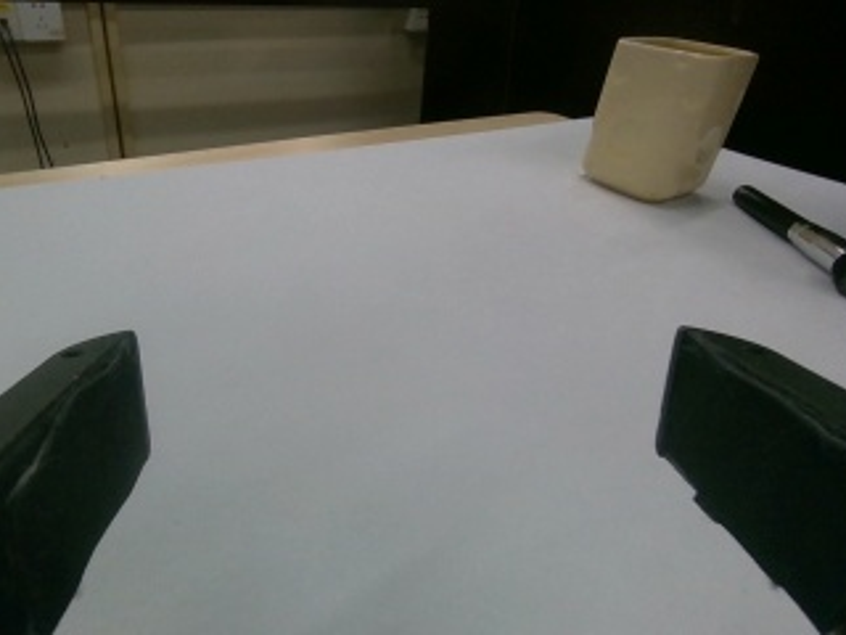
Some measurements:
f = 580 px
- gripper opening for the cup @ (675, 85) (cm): 10
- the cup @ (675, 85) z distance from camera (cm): 40
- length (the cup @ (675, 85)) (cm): 14
